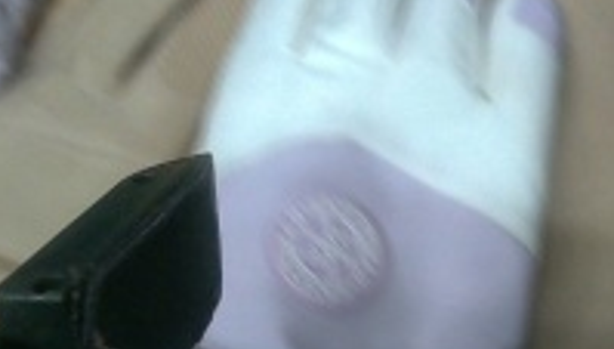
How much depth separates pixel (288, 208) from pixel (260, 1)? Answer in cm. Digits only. 6.5
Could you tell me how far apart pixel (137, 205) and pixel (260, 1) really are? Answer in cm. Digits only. 16.7
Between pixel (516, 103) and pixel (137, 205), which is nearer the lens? pixel (137, 205)
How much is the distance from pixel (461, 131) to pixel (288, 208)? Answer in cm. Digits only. 5.2
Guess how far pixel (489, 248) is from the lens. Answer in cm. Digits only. 16.8
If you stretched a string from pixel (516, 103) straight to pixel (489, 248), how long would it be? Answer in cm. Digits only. 4.6
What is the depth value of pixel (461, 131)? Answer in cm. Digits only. 18.3
